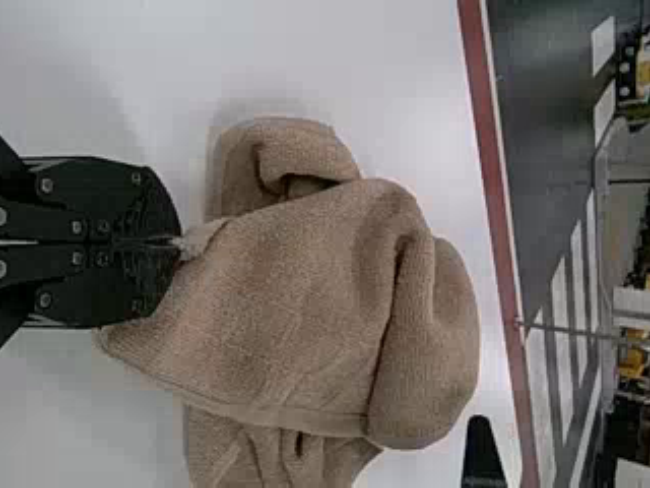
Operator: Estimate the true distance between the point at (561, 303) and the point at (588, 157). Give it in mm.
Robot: ~2121 mm
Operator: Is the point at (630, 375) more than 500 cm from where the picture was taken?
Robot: Yes.
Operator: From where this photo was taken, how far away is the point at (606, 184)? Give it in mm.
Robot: 5850 mm from the camera.
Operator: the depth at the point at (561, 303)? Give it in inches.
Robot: Estimated at 184.4 in.
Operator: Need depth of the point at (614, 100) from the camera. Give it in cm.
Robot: The depth is 711.7 cm.
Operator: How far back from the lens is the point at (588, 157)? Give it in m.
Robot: 5.558 m, roughly.
